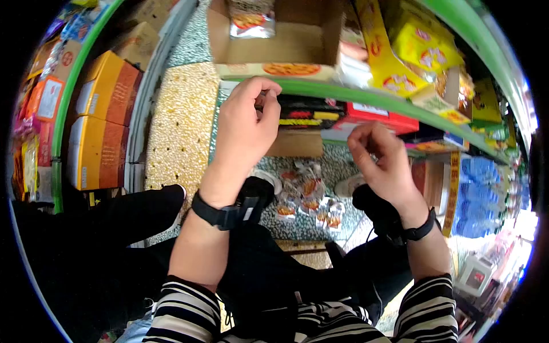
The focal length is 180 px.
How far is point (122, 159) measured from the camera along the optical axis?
571mm

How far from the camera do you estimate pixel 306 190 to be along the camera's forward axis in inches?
26.87

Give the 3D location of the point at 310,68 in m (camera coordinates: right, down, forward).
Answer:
(0.057, -0.162, 0.239)

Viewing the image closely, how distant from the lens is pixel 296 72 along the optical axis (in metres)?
0.255

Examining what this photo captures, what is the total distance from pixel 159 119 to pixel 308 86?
0.771 m

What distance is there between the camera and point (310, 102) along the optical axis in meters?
0.378

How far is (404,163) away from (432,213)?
11.2 cm

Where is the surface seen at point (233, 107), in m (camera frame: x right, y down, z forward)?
(-0.044, -0.070, 0.180)

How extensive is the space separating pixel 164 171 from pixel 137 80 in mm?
487

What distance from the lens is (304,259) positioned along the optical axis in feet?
2.485

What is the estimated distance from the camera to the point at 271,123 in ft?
0.666

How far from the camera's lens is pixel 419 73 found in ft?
0.569

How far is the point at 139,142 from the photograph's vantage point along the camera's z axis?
64.0cm

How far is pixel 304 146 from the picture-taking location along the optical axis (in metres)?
0.751

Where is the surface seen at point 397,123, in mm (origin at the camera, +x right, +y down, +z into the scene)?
(341, -132, 386)

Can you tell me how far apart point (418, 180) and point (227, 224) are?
86.0 cm
